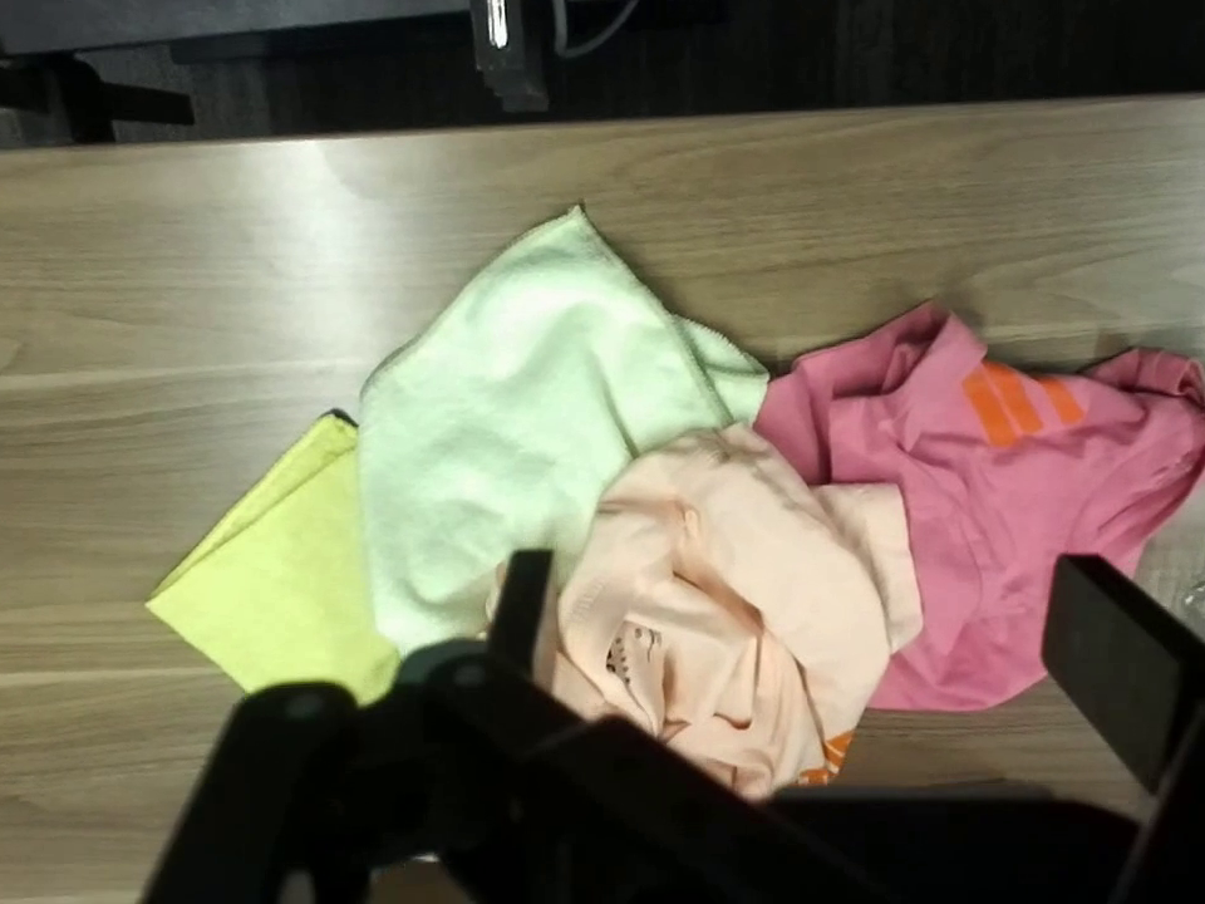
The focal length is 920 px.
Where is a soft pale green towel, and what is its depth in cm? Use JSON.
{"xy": [556, 378], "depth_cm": 45.0}
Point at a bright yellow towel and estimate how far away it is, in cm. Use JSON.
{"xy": [260, 598], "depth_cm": 50.1}
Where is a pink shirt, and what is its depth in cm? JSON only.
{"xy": [1042, 466], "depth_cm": 48.1}
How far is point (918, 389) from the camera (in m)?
0.444
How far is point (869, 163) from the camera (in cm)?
44.2
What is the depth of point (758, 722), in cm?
48.6
